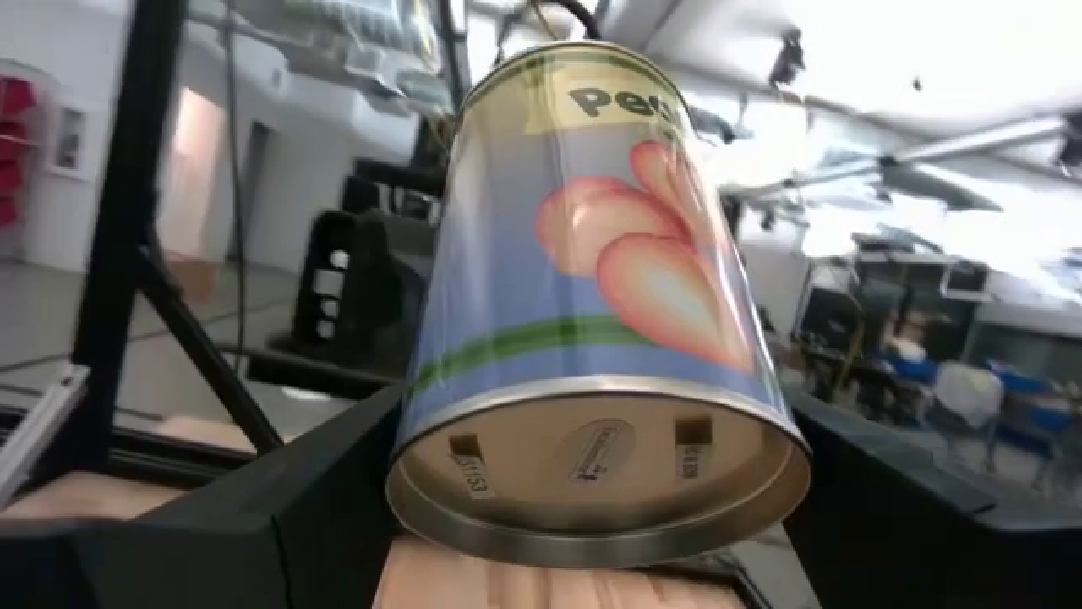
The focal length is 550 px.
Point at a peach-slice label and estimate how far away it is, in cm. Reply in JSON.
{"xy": [660, 281], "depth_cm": 8.3}
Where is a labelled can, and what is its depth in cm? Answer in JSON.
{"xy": [602, 449], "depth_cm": 8.6}
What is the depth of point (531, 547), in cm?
10.4
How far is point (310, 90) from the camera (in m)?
4.794
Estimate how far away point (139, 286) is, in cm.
54.8
